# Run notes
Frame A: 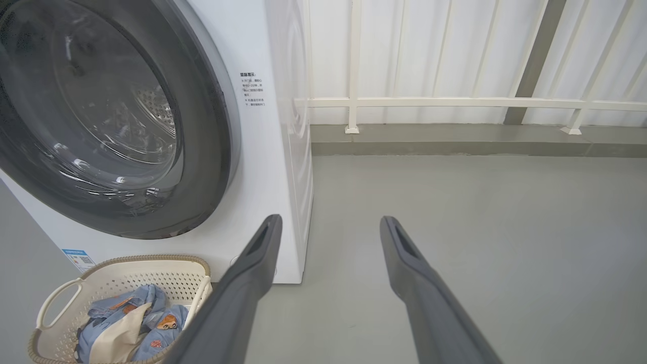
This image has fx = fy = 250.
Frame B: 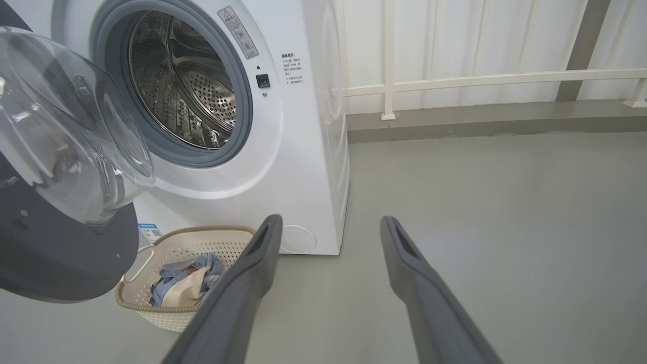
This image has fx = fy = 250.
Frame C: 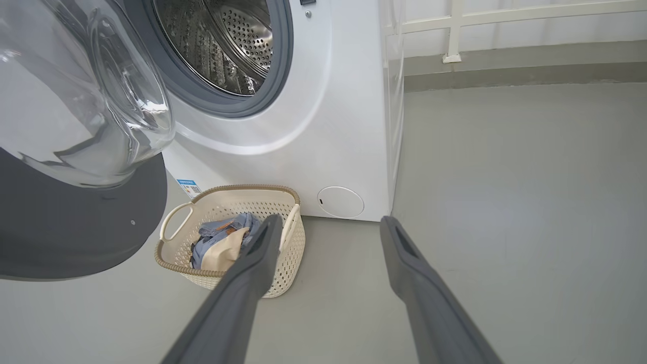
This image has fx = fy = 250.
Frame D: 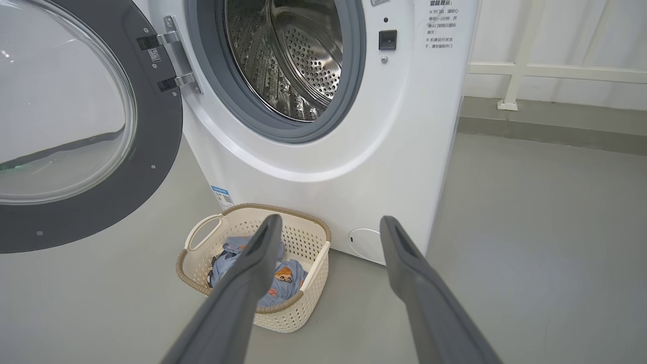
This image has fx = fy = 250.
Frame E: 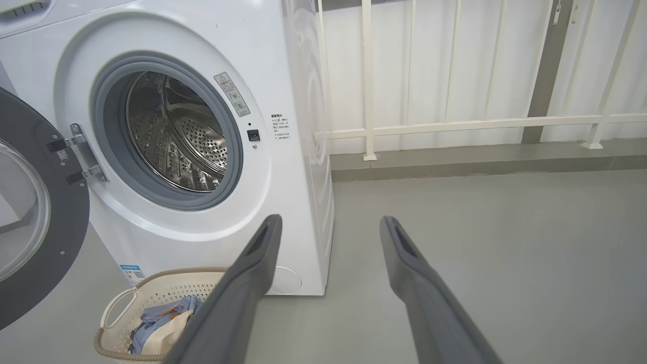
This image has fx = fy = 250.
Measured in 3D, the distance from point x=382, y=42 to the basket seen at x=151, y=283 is 1293 mm.
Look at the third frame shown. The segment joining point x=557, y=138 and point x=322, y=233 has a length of 715 mm.
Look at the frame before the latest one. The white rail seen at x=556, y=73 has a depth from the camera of 877 mm.
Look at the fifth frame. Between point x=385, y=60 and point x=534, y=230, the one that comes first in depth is point x=534, y=230.
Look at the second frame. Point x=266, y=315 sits 564 mm from the camera.
